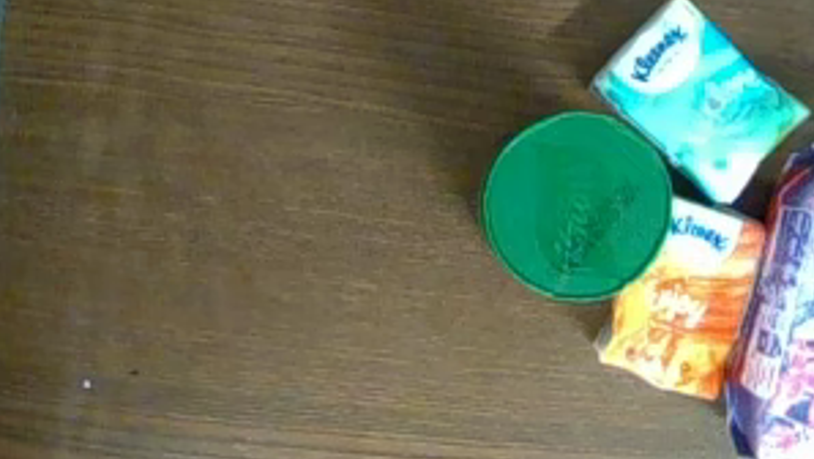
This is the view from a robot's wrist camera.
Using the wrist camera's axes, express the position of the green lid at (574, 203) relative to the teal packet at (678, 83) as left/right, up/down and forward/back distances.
Left 50 millimeters; down 47 millimeters; back 50 millimeters
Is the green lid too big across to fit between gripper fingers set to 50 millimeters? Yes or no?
Yes
